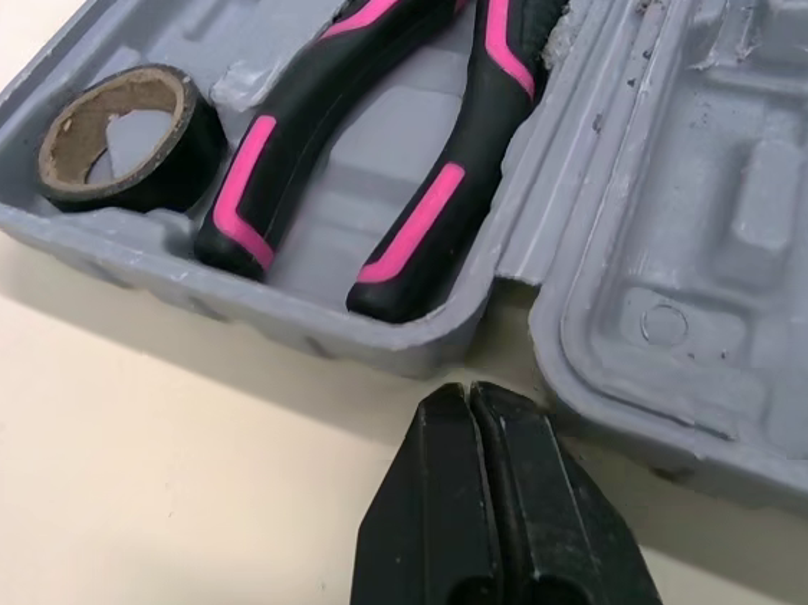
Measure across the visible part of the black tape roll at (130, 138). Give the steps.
Actual size: about 4.1 cm
Edges: (43, 138), (225, 138)
Size in pixels = 225 - 43 = 182 px
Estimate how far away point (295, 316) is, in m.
0.092
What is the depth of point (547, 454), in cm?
7.5
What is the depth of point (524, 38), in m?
0.114
